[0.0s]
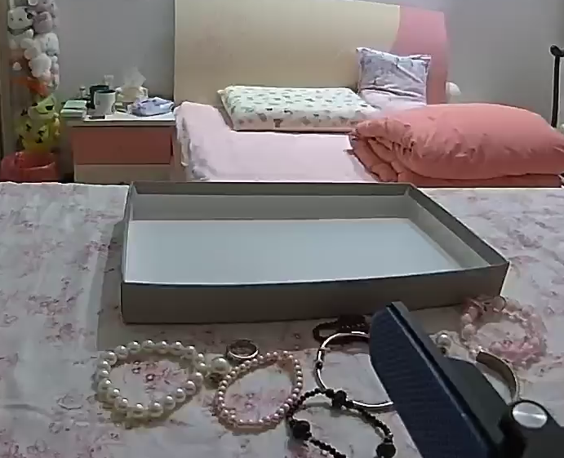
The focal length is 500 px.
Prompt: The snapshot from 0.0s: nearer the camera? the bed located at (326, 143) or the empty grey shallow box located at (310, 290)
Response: The empty grey shallow box

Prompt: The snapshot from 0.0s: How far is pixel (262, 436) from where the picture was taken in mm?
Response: 270 millimeters

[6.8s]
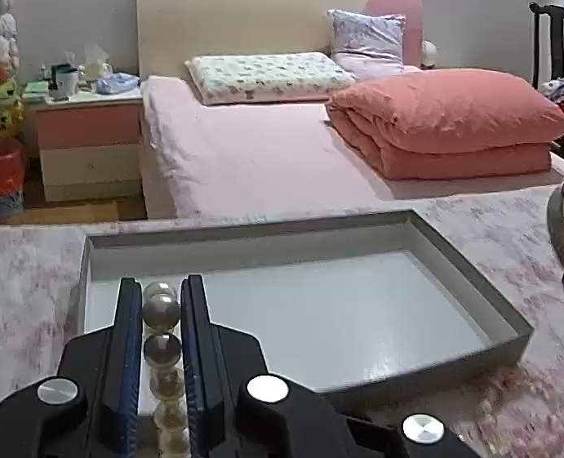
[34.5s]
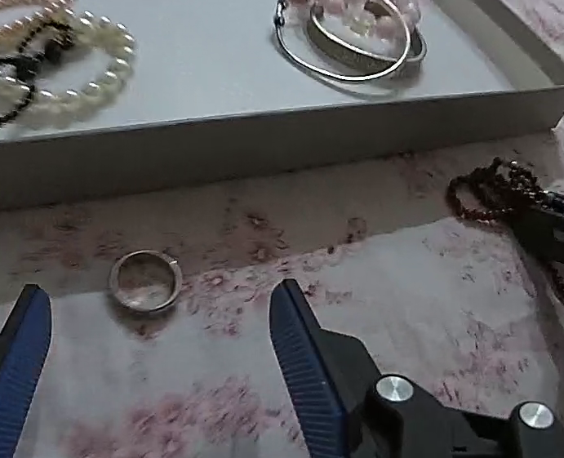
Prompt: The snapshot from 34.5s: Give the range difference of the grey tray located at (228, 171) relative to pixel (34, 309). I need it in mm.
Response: 73 millimeters

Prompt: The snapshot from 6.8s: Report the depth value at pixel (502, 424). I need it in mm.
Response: 315 millimeters

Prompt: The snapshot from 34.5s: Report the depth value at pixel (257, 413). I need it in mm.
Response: 137 millimeters

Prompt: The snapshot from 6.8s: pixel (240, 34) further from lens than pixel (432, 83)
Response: Yes

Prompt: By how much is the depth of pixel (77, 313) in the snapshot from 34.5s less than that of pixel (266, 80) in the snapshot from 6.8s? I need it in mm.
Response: 1820 millimeters

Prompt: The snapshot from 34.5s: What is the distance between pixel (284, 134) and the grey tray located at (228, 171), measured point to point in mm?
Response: 24 millimeters

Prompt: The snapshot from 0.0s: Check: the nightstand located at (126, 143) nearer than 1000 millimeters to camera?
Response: No

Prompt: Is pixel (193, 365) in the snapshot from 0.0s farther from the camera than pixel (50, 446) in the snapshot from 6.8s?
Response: Yes

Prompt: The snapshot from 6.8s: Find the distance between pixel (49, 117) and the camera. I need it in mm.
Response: 1859 millimeters

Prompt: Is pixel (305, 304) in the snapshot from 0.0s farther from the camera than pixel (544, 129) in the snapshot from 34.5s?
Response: Yes

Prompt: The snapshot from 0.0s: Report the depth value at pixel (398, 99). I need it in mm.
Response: 2412 millimeters

